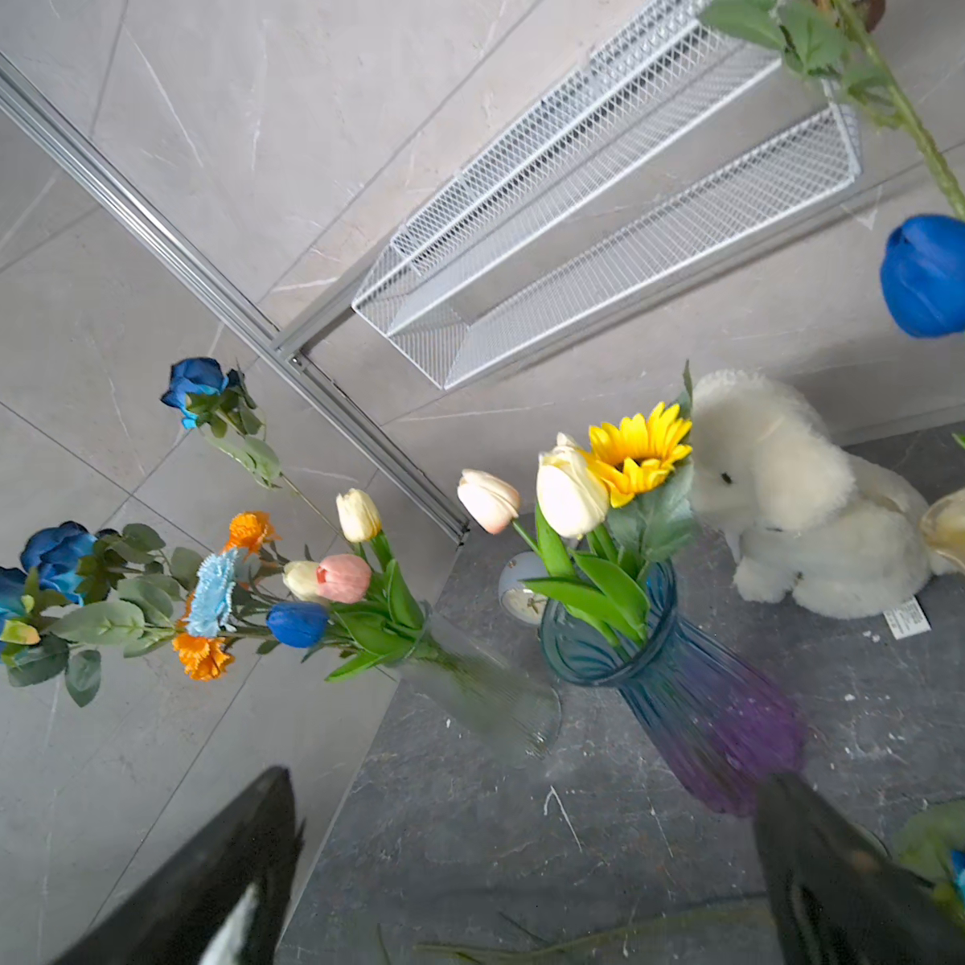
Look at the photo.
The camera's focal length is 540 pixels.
the cream tulip at pixel <572, 494> distance to camera (centimetres) = 28.0
the plush toy at pixel <818, 517> z distance from camera (centimetres) = 35.8
the cream tulip at pixel <572, 494> aperture needed (centimetres) = 3.3
the plush toy at pixel <818, 517> → the white tag at pixel <904, 618> length (centimetres) = 15.5
